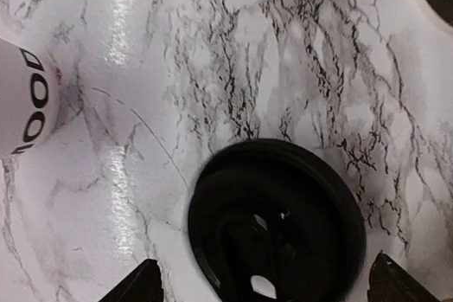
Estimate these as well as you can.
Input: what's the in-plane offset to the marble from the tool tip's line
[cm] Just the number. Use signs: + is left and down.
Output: (4, -6)
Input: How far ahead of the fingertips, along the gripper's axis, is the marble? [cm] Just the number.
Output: 10
